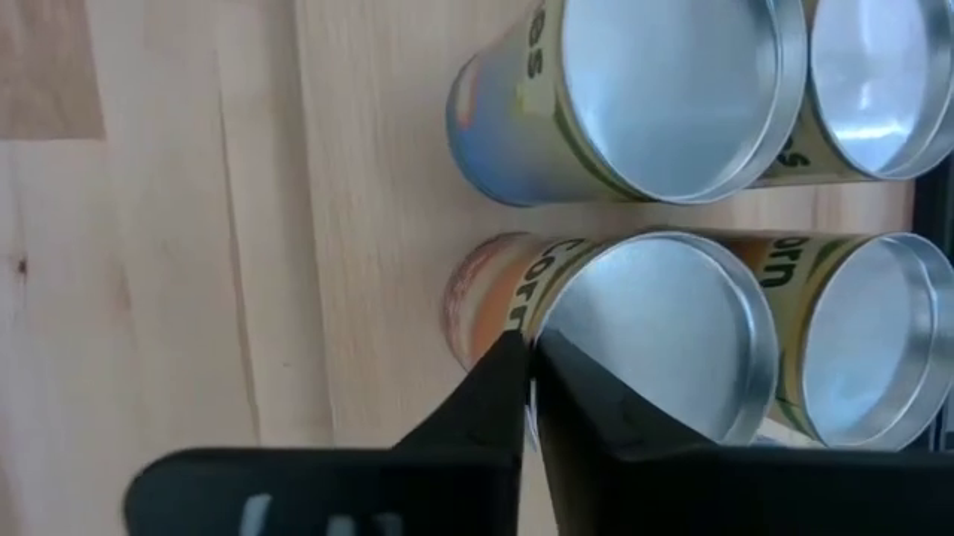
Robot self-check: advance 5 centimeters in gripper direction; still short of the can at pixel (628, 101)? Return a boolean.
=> False
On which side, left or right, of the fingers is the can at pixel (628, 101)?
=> For the can at pixel (628, 101), it's right.
